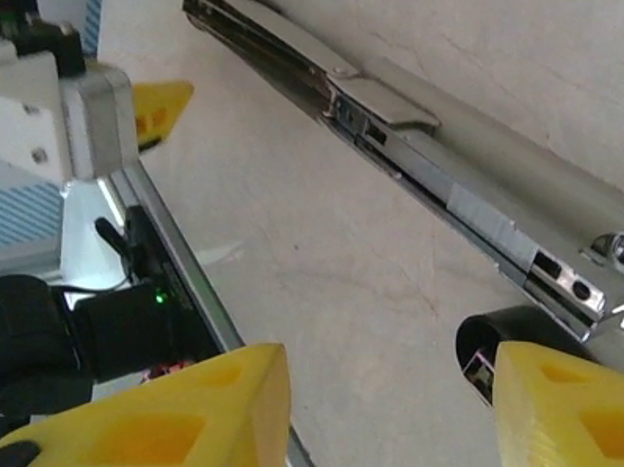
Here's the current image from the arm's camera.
**To get my fingers lined up with the short light-grey stretch near [482, 220], which way and how far do I move sideways? Reply in plain English.**
The left/right displacement of the short light-grey stretch near [482, 220] relative to the tool tip is 2.9 cm to the right.

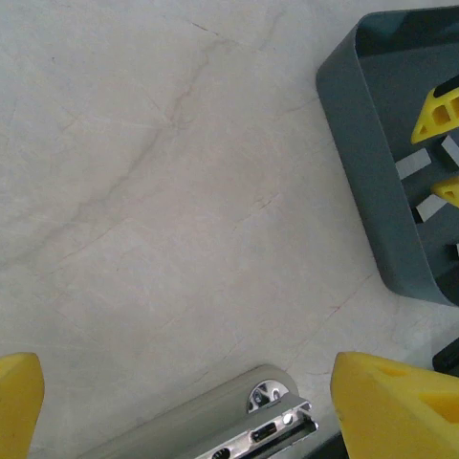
**To get my fingers lined up with the stapler near [189, 433], which way and how far do I move sideways? Reply in plain English.**
The left/right displacement of the stapler near [189, 433] relative to the tool tip is 0.2 cm to the right.

